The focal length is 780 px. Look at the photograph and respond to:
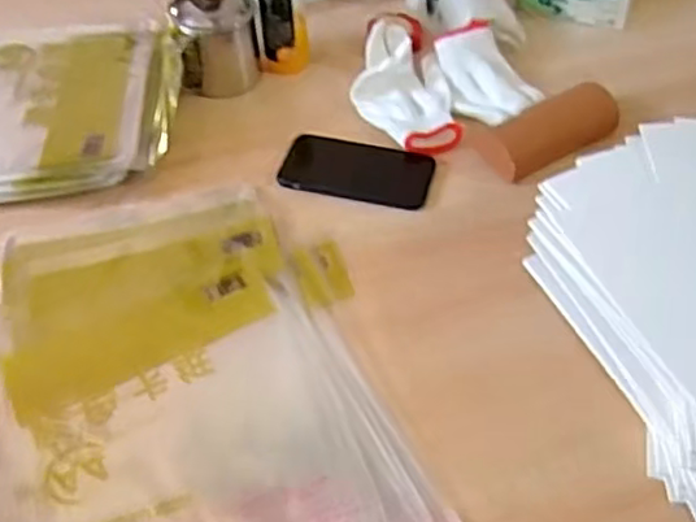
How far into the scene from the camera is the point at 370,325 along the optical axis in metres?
0.660

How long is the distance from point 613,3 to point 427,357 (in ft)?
1.747

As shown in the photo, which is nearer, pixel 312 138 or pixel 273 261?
pixel 273 261

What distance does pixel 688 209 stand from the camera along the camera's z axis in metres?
0.609

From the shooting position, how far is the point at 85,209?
75.9cm

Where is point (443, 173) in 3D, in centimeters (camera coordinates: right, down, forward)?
(9.7, -8.8, 77.2)

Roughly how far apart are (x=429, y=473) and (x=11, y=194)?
47.0 cm

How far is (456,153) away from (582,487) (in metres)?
0.356

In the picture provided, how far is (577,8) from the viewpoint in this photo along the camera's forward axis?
35.92 inches

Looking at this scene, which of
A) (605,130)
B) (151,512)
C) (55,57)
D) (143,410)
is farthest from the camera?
(55,57)

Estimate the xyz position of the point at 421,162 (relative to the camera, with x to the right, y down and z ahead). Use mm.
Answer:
(76, -99, 781)

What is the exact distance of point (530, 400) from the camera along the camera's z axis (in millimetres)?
600

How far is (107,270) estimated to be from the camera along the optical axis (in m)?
0.710

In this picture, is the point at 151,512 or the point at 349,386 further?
the point at 349,386

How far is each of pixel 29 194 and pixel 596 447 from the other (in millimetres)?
562

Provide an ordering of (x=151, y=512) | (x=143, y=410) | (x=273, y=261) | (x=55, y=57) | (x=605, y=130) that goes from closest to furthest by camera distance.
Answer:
(x=151, y=512), (x=143, y=410), (x=273, y=261), (x=605, y=130), (x=55, y=57)

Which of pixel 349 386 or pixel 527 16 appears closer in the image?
pixel 349 386

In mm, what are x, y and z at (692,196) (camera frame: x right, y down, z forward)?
(283, -52, 615)

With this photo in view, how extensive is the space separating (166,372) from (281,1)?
1.341 feet

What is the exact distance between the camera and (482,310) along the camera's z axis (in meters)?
0.660

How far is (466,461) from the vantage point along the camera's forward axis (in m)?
0.574

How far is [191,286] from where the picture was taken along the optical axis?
69.7cm

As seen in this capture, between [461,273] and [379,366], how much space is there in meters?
0.123
